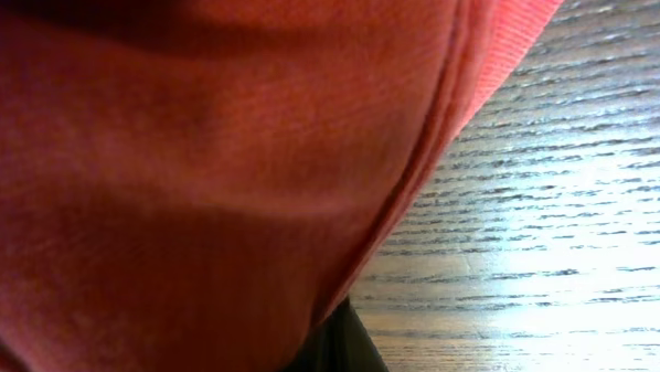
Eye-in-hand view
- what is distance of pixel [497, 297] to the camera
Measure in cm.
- 8.6 cm.
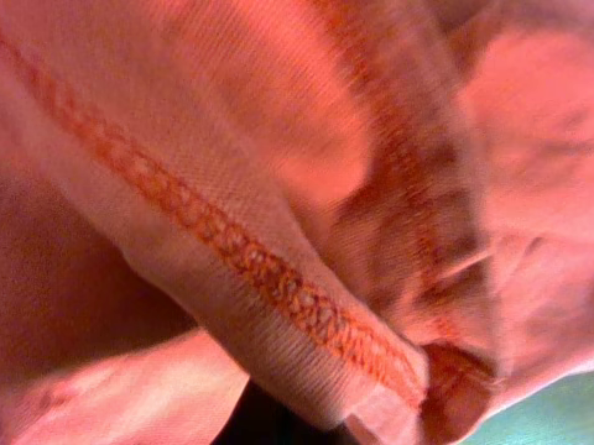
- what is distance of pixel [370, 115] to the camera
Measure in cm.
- 10.5 cm.
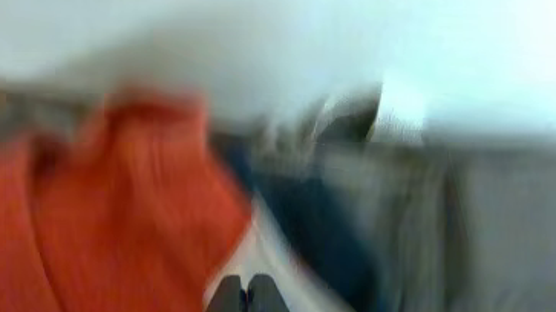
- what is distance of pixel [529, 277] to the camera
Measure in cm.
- 14.1 cm.
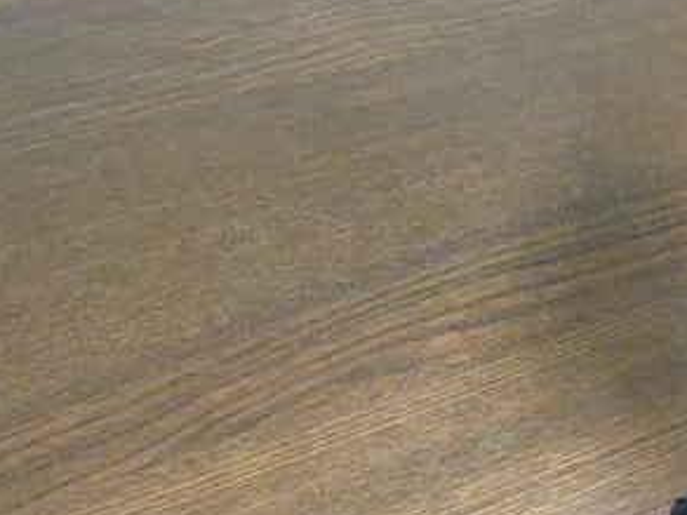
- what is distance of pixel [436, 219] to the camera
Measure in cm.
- 37.4 cm.
